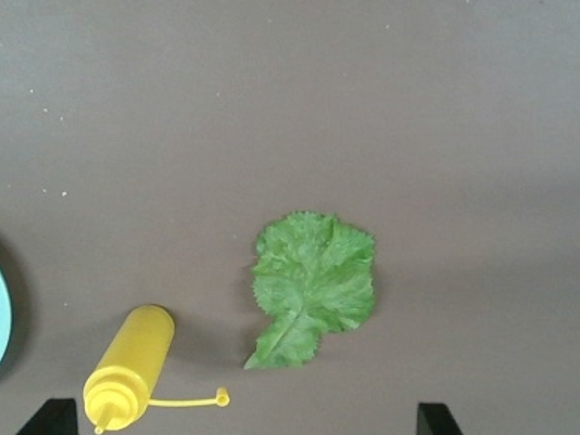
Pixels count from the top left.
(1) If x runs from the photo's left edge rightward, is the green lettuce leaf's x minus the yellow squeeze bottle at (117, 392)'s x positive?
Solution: Yes.
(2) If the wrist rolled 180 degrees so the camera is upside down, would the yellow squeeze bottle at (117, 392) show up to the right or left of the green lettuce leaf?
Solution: Right.
